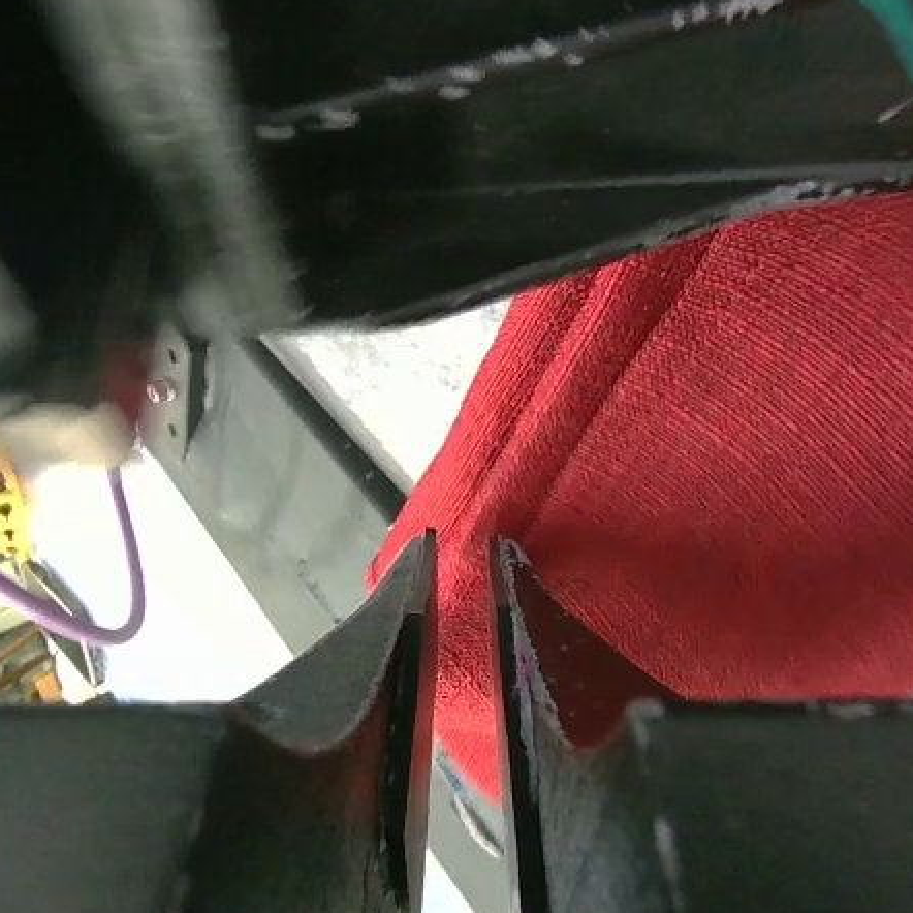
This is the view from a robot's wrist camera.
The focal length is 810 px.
i need the depth for the cloth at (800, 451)
approximately 117 mm

left or right of the gripper, the cloth?
right

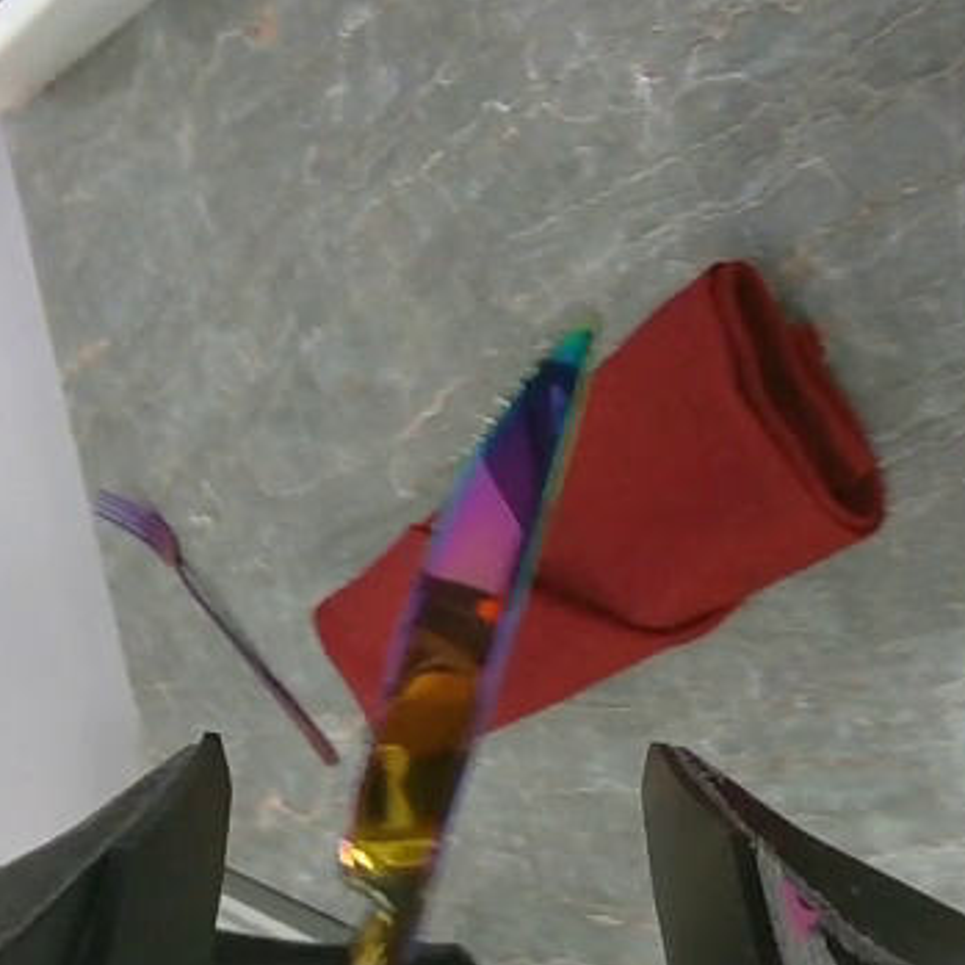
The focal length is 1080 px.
i need the depth for the iridescent knife at (468, 598)
approximately 162 mm

